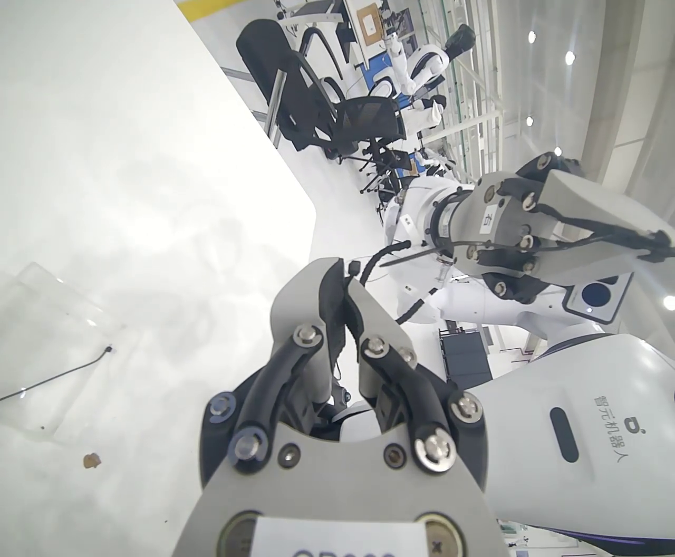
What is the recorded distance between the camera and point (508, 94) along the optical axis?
15.027 ft

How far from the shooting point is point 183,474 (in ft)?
0.788

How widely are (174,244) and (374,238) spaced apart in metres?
3.677

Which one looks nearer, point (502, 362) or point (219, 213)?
point (219, 213)

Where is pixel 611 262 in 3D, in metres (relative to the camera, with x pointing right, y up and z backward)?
(0.113, 0.007, -0.098)

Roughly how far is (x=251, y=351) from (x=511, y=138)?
670.7 centimetres

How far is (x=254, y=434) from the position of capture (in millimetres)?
62

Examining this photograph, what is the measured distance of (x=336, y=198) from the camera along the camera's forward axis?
2912 mm

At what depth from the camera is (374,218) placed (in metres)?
4.126

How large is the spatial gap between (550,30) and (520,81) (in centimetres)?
89.6

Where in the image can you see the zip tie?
(415,253)

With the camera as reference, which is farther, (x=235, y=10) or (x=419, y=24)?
(x=419, y=24)

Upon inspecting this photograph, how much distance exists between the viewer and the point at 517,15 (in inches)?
143.56

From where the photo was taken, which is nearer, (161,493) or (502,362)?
(161,493)

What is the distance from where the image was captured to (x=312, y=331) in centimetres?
8.8

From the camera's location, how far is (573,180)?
4.14 inches

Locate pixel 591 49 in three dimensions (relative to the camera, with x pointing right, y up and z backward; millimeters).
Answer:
(3916, 3620, -3352)

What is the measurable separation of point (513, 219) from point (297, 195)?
1.741 ft
